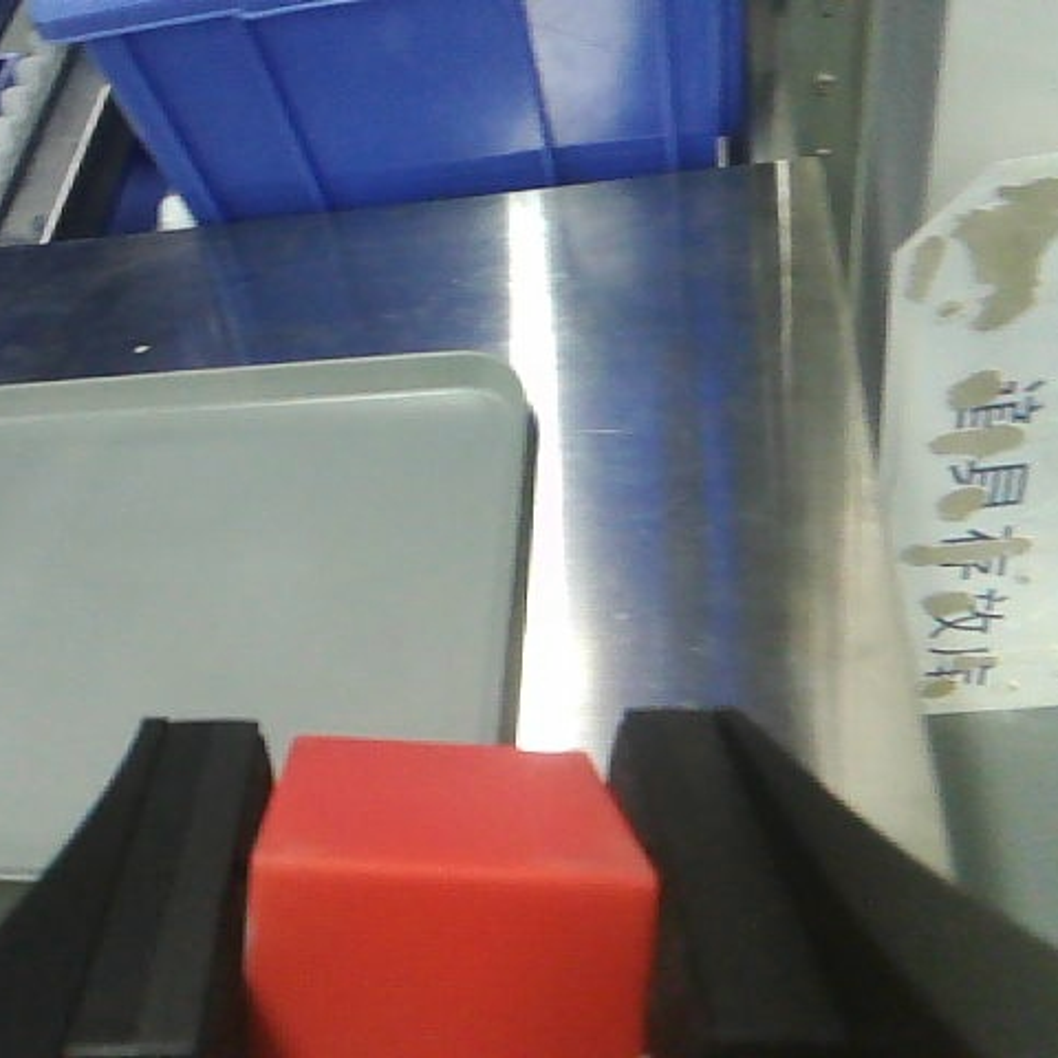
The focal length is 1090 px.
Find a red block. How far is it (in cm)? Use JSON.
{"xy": [450, 904], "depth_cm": 8.7}
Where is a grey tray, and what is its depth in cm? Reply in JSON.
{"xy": [20, 571], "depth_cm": 48.8}
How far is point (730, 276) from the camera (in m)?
0.517
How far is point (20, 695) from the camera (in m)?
0.434
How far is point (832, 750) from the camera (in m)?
0.349
